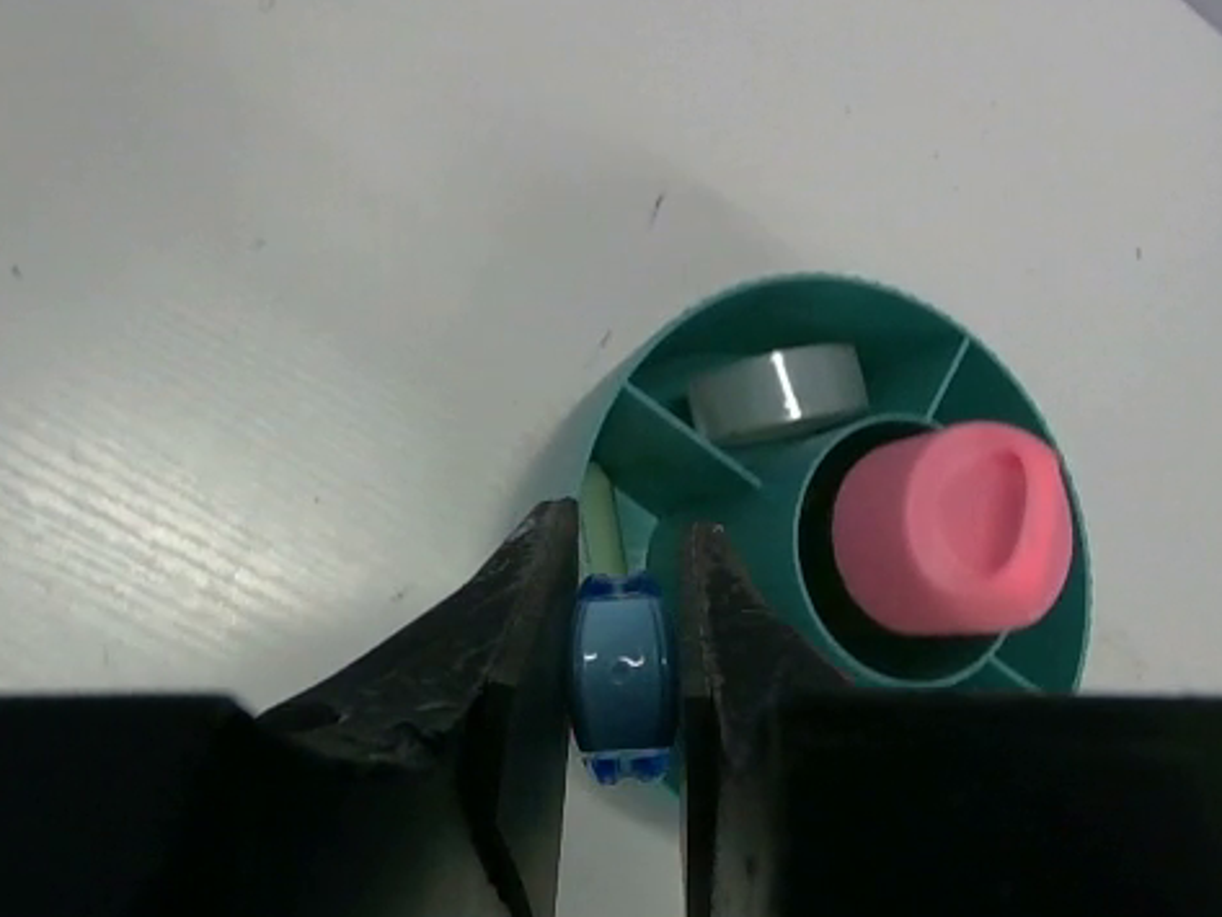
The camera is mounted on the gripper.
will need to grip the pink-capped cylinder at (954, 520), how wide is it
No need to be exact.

It measures about 48mm.

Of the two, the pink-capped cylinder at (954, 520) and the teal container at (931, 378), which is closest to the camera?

The pink-capped cylinder is nearer.

